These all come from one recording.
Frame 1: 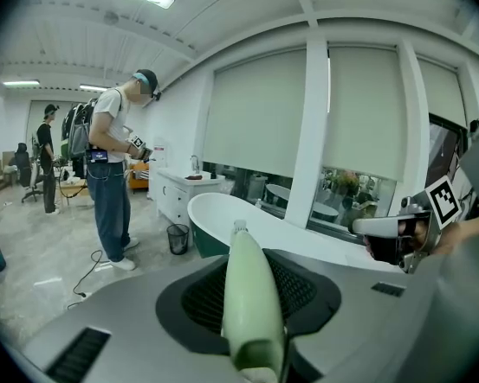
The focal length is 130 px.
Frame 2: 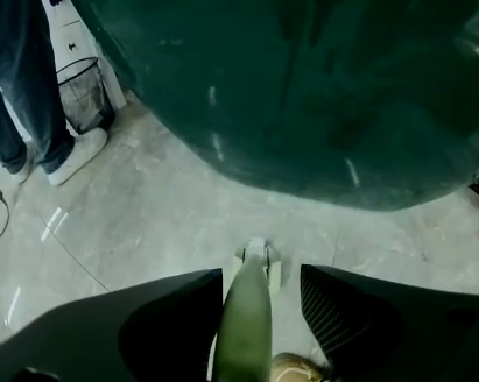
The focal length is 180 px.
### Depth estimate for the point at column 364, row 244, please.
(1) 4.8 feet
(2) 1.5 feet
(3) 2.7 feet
2

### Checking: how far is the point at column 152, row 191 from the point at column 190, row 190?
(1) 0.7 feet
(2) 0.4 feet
2

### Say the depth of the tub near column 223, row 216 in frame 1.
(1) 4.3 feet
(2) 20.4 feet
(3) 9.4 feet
1

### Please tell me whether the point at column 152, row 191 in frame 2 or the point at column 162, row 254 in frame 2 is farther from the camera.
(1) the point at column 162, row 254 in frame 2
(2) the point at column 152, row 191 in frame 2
2

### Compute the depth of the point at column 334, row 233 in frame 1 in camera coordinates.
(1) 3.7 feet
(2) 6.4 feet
1

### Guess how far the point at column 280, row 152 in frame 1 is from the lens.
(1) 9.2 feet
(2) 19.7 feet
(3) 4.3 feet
3

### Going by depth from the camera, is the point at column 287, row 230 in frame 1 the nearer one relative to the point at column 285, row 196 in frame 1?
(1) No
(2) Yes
2

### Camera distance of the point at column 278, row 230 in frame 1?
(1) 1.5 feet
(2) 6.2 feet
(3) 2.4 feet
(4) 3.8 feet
4

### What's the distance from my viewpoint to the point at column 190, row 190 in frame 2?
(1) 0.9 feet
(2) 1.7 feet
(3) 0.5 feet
2

